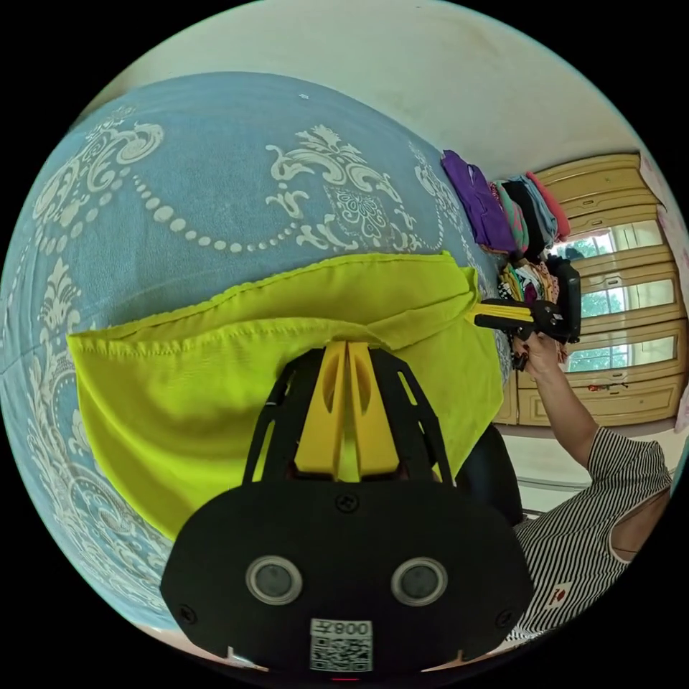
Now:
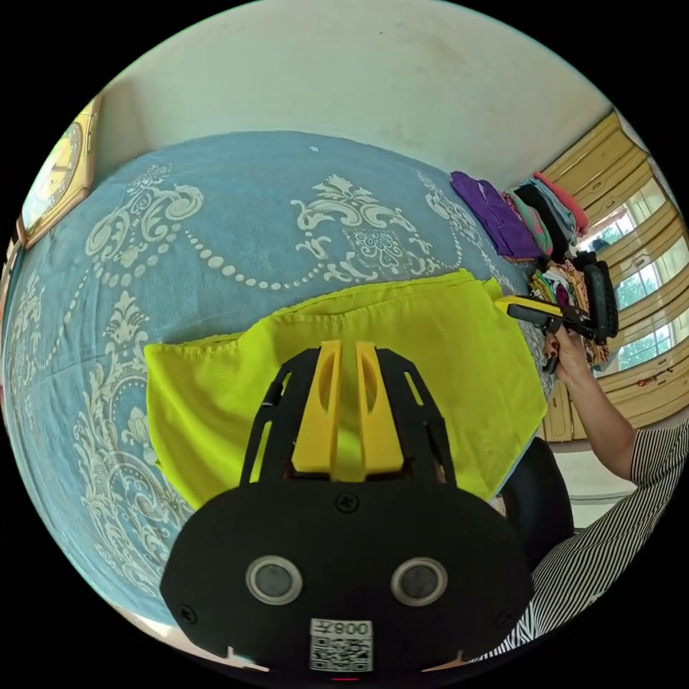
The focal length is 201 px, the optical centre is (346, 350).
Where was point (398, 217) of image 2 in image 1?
[385, 184]
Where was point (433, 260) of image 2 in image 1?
[415, 237]
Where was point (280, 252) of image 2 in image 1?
[246, 205]
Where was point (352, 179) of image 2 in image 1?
[341, 133]
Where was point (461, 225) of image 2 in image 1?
[445, 204]
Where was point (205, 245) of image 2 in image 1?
[154, 192]
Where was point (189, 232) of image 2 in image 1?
[138, 177]
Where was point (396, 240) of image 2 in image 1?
[380, 209]
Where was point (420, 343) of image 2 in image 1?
[397, 328]
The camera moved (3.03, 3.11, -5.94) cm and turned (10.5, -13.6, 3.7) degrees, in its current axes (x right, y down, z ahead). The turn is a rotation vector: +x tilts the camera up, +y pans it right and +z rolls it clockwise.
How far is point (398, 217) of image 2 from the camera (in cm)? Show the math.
In image 1: (385, 184)
Lens distortion: too large to triangulate
Depth by eye ≈ 57.0 cm
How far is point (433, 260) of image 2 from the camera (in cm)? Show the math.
In image 1: (415, 237)
Lens distortion: too large to triangulate
Depth by eye ≈ 56.0 cm
